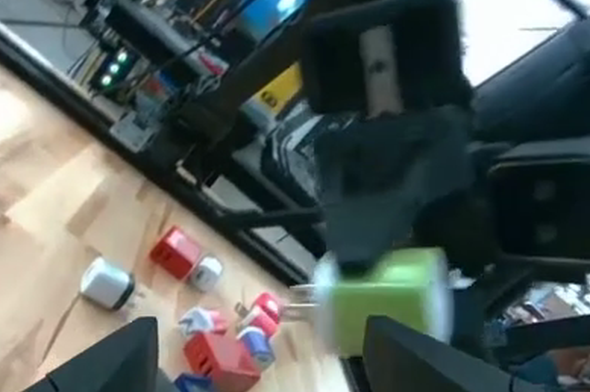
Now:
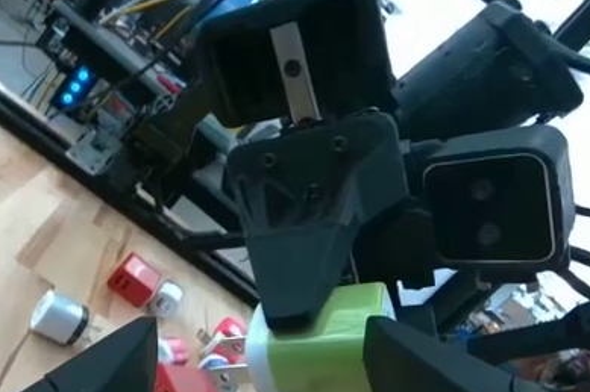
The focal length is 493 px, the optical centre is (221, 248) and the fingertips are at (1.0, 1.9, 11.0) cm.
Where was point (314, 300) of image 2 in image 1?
[376, 255]
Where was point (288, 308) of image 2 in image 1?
[357, 256]
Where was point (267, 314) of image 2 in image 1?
[340, 258]
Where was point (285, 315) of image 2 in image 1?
[356, 260]
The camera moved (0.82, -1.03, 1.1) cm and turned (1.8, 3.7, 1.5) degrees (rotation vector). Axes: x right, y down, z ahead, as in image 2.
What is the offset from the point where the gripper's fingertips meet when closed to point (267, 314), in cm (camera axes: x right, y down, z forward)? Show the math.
Same point in image 1: (340, 258)
Lens distortion: small
With the camera's turn undone = (340, 258) rotated by (-1.8, -3.7, -1.5) degrees = (307, 271)
Parallax in y = 271 − 314 = -43 px
Pixels from centre = 271 − 248 = 23 px
Depth = (focal length × move down − pixels from centre × move ahead) / parallax = (493 × (-1.03) − 23 × 1.1) / (-43) = (-507.79 − 25.3) / (-43) = -533.09 / (-43) = 12.4 cm
Right of the camera = (x − centre x) × depth / focal length = (267 − 221) × 12.4 / 493 = 1.2 cm
Down from the camera = (y − centre y) × depth / focal length = (314 − 248) × 12.4 / 493 = 1.7 cm
Offset = (right, down, depth) − fingertips = (1.2, 1.7, 12.4) − (1.0, 1.9, 11.0) = (0.2, -0.2, 1.4) cm
Would closing now pinch that exact spot? maybe
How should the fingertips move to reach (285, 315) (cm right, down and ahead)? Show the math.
Same point in image 1: (356, 260)
Lens distortion: small
With the camera's turn undone = (356, 260) rotated by (-1.8, -3.7, -1.5) degrees = (323, 272)
Parallax in y = 272 − 315 = -43 px
Pixels from centre = 272 − 248 = 24 px
Depth = (focal length × move down − pixels from centre × move ahead) / parallax = (493 × (-1.03) − 24 × 1.1) / (-43) = (-507.79 − 26.4) / (-43) = -534.19 / (-43) = 12.4 cm
Right of the camera = (x − centre x) × depth / focal length = (285 − 221) × 12.4 / 493 = 1.6 cm
Down from the camera = (y − centre y) × depth / focal length = (315 − 248) × 12.4 / 493 = 1.7 cm
Offset = (right, down, depth) − fingertips = (1.6, 1.7, 12.4) − (1.0, 1.9, 11.0) = (0.6, -0.2, 1.4) cm
Would closing now pinch that exact spot? maybe
